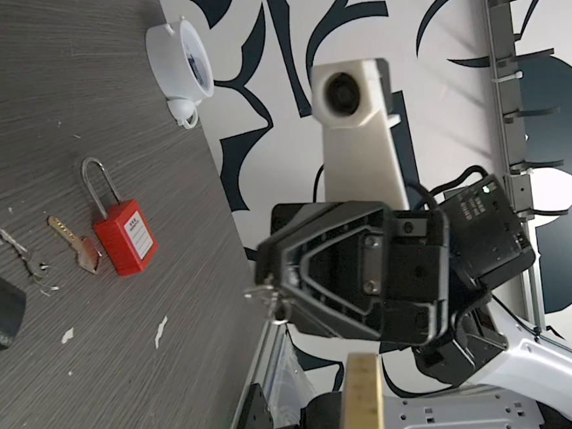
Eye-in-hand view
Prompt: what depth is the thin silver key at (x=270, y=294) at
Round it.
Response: 17 cm

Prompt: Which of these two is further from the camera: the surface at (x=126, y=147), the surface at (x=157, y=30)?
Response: the surface at (x=157, y=30)

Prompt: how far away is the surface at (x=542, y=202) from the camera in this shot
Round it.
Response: 67 cm

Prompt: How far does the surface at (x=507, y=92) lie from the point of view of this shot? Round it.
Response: 61 cm

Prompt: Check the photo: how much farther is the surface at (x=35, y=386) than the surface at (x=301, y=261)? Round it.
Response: 10 cm

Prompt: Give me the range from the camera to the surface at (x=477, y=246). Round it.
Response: 27 cm

